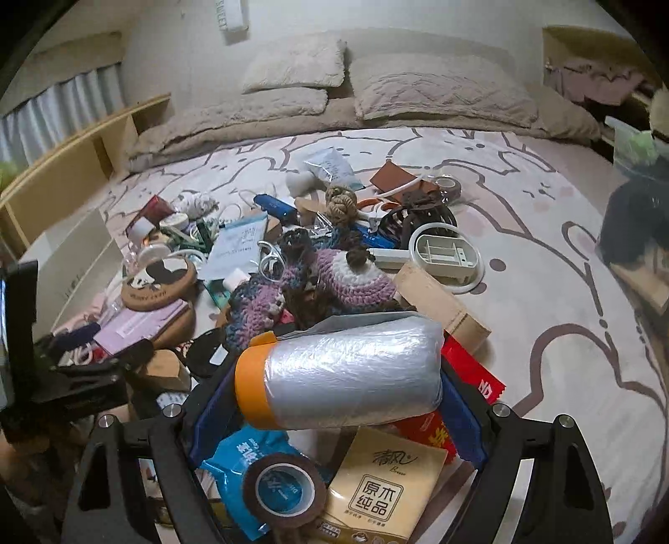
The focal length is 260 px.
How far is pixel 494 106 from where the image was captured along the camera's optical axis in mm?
571

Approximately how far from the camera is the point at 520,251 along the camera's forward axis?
24.6 cm

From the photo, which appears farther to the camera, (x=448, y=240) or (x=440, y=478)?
(x=448, y=240)

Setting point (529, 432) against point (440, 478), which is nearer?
point (529, 432)

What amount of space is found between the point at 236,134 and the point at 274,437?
865 mm

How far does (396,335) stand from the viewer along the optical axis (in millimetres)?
92

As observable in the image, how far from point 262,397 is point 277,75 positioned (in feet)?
3.367

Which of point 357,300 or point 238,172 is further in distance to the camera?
point 238,172

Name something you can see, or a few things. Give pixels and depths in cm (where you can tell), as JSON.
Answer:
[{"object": "tissue pack", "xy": [385, 493], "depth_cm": 9.9}, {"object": "wooden block", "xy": [438, 304], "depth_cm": 16.9}, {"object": "white ring holder", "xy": [446, 255]}]

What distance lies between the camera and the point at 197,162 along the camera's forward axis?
65.8 cm

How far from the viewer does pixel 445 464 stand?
0.399 ft

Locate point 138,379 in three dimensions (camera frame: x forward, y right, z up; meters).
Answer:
(0.163, -0.171, -0.079)

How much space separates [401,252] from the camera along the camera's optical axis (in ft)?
0.806

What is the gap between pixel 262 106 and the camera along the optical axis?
67.9 cm

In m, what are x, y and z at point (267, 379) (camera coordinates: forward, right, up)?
(0.090, -0.026, -0.034)

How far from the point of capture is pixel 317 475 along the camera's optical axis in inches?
4.15

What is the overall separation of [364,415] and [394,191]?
0.975 feet

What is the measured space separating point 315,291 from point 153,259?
0.841ft
